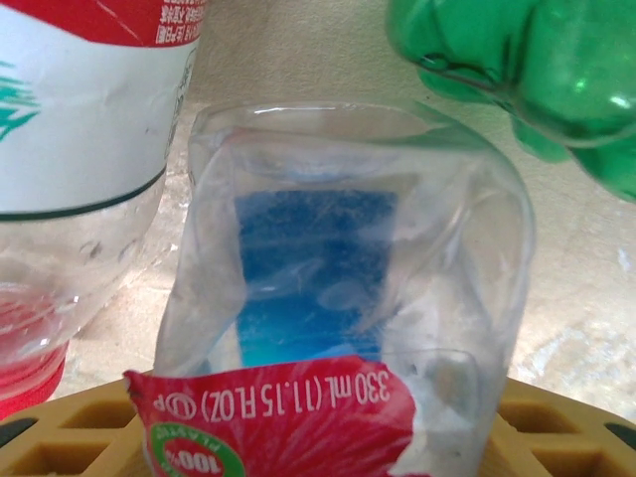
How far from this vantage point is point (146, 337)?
131 mm

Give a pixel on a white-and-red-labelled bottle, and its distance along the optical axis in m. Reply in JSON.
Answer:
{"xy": [90, 99], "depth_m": 0.049}

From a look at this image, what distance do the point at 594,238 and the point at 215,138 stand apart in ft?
0.360

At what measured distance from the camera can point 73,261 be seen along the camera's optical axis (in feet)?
0.211

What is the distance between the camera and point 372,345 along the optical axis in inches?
2.32

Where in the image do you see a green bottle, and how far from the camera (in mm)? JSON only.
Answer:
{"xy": [537, 70], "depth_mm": 49}

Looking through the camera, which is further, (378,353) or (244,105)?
(244,105)

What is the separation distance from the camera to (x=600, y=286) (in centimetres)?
11.8

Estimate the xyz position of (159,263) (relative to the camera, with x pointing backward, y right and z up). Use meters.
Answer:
(-0.119, -0.048, -0.008)

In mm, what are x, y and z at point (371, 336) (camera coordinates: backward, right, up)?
(-61, 9, -16)

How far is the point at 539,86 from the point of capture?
0.050m

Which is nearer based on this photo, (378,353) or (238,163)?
(378,353)

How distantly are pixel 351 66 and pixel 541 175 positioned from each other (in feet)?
0.192

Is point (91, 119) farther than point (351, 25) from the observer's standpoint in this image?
No

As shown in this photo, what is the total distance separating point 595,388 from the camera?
0.134 m

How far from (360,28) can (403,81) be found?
0.016 m

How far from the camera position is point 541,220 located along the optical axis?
0.361ft

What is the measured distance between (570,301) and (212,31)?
128mm

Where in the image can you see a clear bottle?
[348, 279]

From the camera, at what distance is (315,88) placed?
97 millimetres
